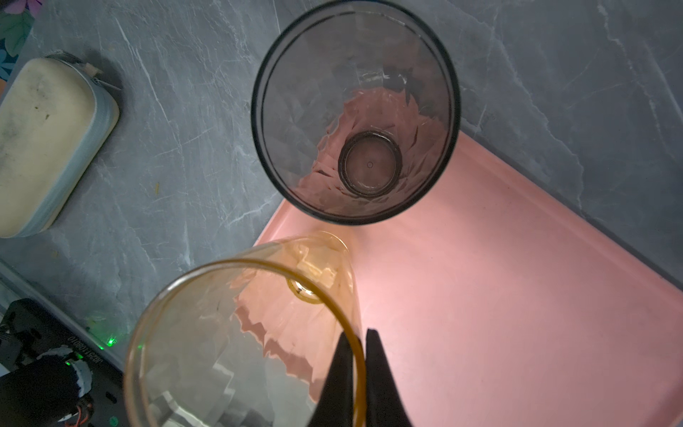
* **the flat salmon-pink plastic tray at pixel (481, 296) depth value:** 9 inches.
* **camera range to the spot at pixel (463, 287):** 9 inches.
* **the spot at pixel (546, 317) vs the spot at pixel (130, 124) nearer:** The spot at pixel (546, 317).
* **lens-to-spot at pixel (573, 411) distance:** 9 inches.
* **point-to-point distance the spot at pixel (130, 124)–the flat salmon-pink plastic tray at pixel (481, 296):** 16 inches.
